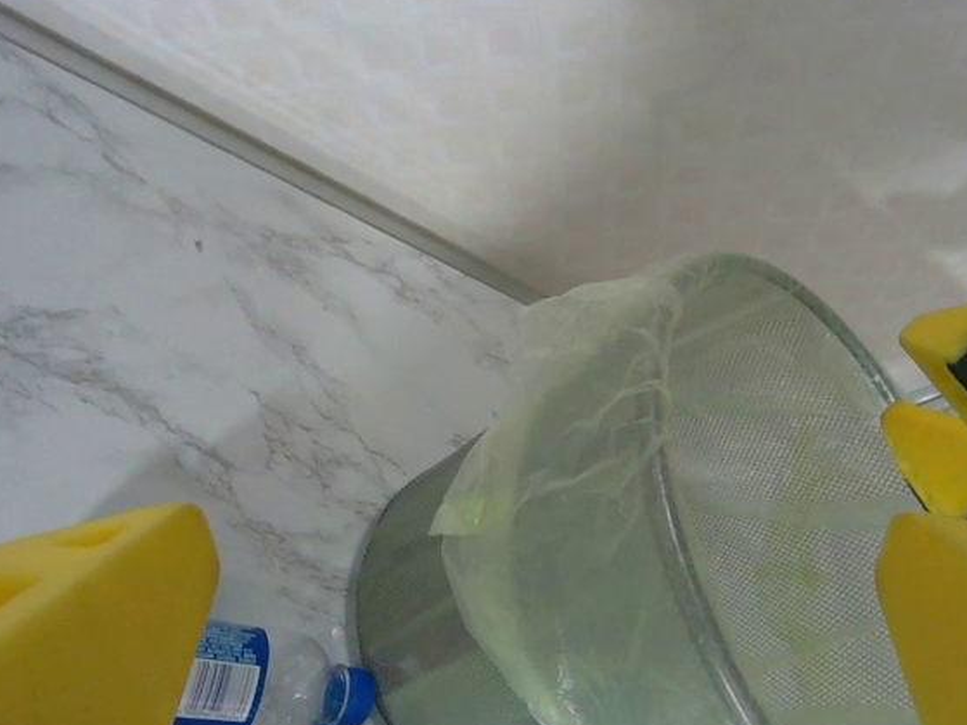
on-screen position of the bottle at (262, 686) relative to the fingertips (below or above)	Below.
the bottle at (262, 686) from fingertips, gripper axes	Left by 0.137 meters; down by 0.234 meters; forward by 0.127 meters.
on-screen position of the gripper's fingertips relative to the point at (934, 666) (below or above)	Above.
